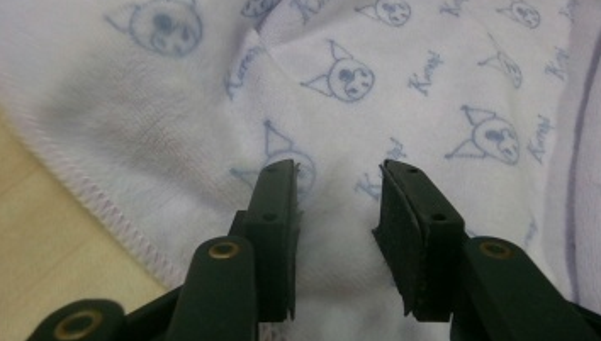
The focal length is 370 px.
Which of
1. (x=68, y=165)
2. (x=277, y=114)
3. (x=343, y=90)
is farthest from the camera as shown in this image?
(x=343, y=90)

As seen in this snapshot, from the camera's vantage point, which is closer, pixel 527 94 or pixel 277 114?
pixel 277 114

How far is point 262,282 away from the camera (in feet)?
0.246

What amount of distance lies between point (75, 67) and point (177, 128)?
0.100 ft

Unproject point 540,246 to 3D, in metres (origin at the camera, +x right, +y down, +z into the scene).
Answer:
(0.092, 0.029, 0.139)

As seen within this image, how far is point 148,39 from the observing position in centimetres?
11.1

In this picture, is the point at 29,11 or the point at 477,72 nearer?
the point at 29,11

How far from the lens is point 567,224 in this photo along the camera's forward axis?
150 millimetres

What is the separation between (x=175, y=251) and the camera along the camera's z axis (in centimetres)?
9.4

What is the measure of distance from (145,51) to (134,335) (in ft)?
0.268

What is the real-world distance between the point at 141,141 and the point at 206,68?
0.036 meters

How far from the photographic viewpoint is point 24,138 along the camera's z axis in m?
0.095

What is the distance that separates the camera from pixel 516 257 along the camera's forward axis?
6.7cm

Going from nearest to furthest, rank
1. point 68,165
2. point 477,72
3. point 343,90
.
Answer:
point 68,165 < point 343,90 < point 477,72

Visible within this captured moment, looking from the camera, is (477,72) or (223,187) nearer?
(223,187)

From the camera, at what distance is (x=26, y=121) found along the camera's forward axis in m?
0.094

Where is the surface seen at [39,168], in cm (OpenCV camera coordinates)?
(-6.8, 0.0, 9.6)

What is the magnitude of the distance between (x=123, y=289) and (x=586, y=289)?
0.153 metres

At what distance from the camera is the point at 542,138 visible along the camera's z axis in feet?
0.557

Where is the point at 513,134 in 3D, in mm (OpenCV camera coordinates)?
(93, -16, 159)

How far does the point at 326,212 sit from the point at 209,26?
2.99 inches

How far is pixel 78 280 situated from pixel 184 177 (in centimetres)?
4.1

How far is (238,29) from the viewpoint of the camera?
13.8 cm
